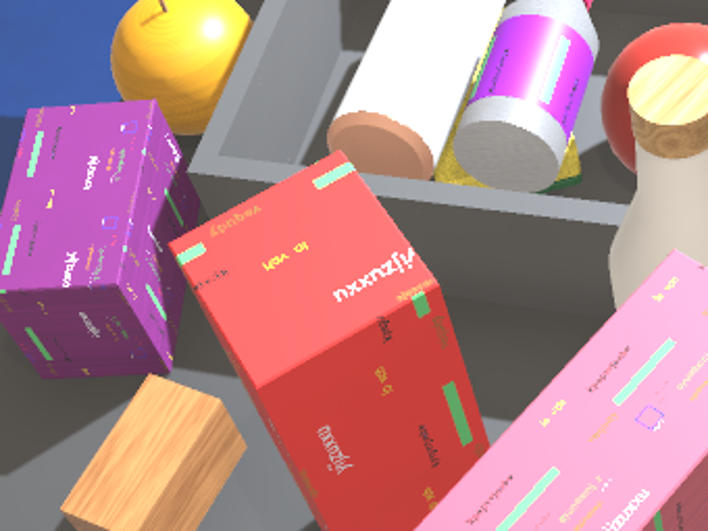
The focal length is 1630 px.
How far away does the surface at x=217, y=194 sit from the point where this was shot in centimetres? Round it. 77 cm.
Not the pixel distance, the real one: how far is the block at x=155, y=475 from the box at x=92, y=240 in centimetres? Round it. 11 cm.
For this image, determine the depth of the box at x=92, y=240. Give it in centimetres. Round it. 75 cm.
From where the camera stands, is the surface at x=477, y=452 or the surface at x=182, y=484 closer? The surface at x=477, y=452.
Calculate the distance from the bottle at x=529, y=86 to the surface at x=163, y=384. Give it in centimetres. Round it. 21 cm.
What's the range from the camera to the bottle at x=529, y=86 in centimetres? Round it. 74 cm.
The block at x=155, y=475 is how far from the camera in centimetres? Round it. 71 cm.
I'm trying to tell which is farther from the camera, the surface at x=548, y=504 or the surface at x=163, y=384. The surface at x=163, y=384.
